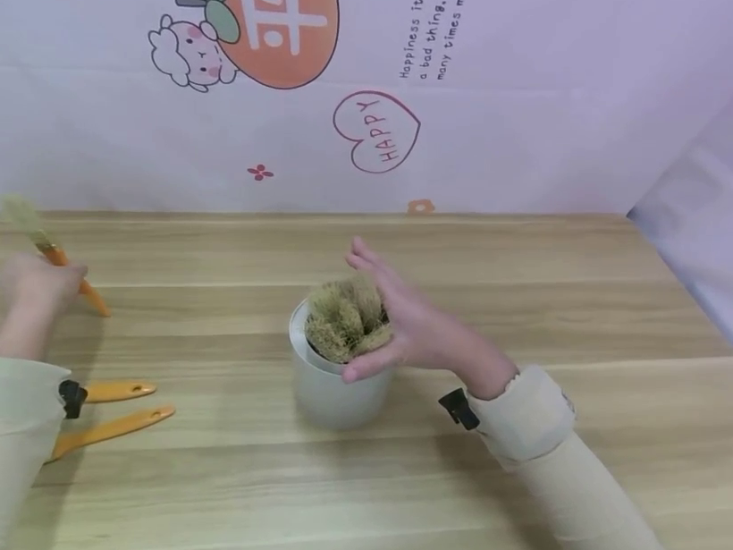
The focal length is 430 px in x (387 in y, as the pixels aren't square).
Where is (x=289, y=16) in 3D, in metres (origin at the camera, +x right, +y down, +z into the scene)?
(-0.076, -0.282, 0.408)

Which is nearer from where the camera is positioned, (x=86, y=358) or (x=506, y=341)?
(x=86, y=358)

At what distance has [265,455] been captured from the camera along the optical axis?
41.7cm

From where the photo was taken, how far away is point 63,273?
0.400m

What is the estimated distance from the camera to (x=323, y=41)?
16.99 inches

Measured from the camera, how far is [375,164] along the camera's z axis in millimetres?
586

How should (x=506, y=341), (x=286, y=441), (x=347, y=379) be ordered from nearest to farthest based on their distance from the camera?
(x=347, y=379) → (x=286, y=441) → (x=506, y=341)

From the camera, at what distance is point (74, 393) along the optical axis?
1.206 feet

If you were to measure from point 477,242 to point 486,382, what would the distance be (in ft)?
1.170

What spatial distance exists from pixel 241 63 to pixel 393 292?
326 millimetres

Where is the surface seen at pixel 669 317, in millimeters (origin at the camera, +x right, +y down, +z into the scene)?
(397, 62, 567)

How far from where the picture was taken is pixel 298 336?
35.4 cm

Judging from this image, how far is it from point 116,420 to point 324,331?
268mm

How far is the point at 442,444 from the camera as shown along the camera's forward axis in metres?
0.436

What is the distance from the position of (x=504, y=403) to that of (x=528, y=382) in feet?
0.089

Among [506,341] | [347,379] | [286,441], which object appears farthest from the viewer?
[506,341]

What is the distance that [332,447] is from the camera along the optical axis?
0.426m

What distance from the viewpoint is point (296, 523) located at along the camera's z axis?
375 mm

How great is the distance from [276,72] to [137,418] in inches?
16.85

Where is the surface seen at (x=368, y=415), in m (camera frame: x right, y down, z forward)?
(0.002, 0.162, 0.445)

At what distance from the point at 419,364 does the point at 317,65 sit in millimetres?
364
